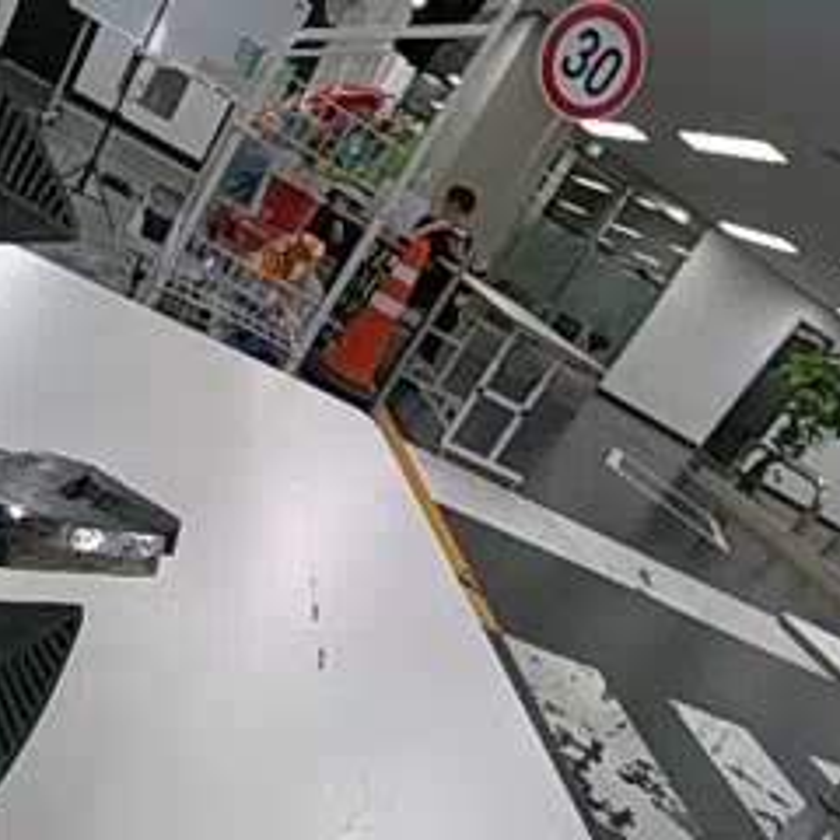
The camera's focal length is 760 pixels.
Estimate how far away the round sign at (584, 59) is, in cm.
302.6
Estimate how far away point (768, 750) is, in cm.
260.4
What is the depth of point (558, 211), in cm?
627.0
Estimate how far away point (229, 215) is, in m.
1.569
